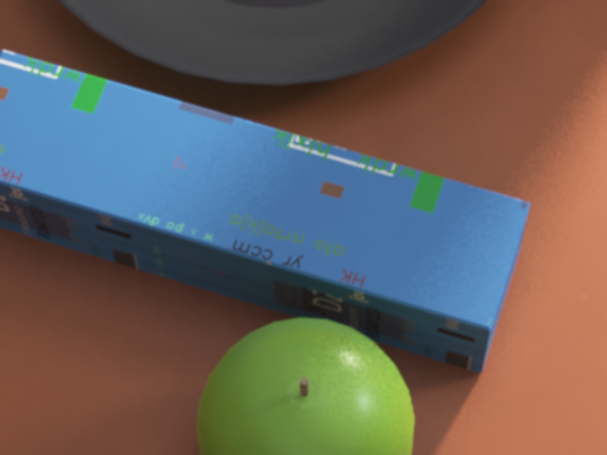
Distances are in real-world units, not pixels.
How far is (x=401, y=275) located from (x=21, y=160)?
130 mm

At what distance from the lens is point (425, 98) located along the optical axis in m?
0.676

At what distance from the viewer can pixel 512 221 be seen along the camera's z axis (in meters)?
0.612

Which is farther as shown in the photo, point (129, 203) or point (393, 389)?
point (129, 203)

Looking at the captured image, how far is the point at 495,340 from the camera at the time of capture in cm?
63.7

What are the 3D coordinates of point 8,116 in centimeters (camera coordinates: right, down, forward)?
(-9.8, -3.7, 63.0)

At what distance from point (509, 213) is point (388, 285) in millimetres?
47

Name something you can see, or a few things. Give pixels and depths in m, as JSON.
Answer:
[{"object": "box", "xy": [255, 211], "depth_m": 0.614}]

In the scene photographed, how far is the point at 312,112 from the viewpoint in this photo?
0.674 meters

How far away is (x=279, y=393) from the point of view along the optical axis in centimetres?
56.5

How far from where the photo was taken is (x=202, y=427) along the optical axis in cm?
58.1

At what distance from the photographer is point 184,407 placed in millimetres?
629

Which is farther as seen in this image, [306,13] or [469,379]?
[306,13]

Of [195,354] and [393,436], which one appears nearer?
[393,436]

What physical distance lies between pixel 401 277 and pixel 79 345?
0.114 m

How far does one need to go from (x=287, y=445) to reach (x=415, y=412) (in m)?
0.078

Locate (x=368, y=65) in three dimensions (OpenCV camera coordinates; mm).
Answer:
(22, -55, 654)

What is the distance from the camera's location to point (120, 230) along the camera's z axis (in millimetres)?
623
